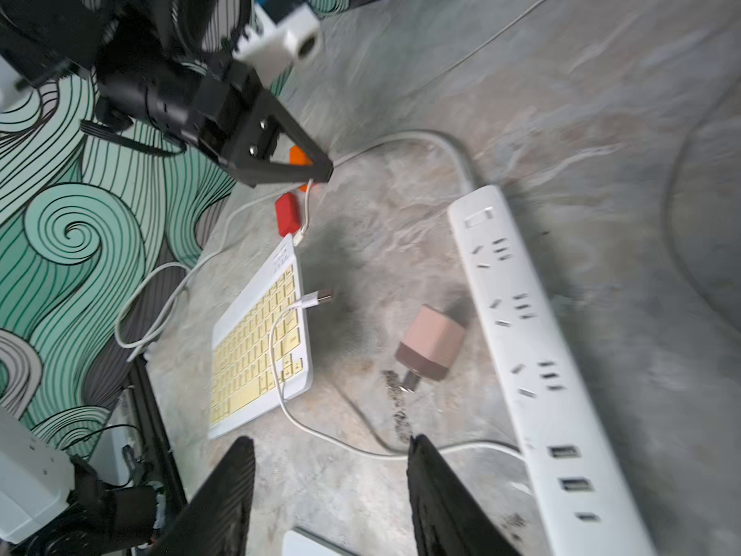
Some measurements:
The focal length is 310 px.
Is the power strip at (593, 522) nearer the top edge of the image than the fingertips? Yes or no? No
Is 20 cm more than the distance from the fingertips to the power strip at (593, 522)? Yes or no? Yes
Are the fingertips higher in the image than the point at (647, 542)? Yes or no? Yes
